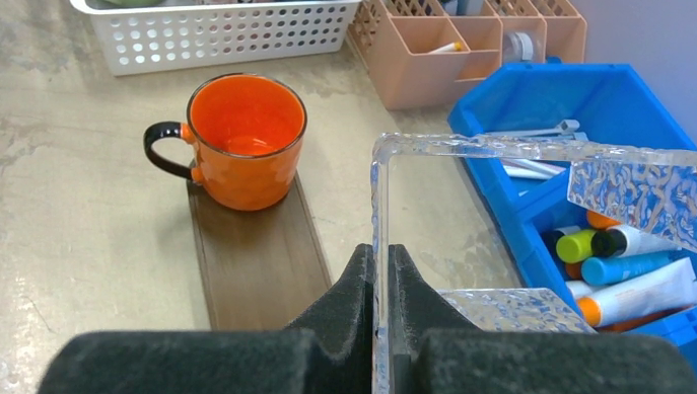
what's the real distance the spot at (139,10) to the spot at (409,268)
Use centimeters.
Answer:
Around 41.8 centimeters
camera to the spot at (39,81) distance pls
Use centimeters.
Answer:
Around 46.1 centimeters
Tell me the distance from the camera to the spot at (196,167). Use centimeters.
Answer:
Around 38.1 centimeters
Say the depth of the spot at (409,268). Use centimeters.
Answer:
Around 11.5 centimeters
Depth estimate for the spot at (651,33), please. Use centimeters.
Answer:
Around 53.2 centimeters
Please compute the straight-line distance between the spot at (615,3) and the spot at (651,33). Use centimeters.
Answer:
Around 7.3 centimeters
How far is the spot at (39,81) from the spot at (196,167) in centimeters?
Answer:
Around 21.5 centimeters
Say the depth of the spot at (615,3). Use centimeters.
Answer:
Around 57.4 centimeters
